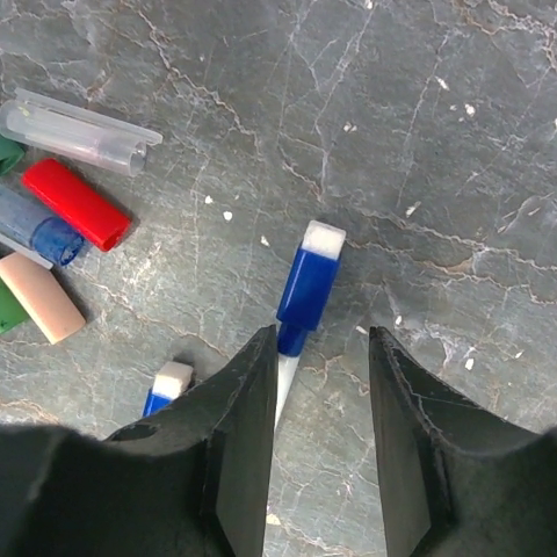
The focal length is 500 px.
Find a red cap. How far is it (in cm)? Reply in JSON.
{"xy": [77, 205], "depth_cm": 14.7}
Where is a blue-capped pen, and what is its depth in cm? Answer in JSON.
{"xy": [308, 286], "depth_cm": 14.8}
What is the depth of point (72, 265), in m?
0.16
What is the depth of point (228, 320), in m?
0.16
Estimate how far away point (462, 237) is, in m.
0.15
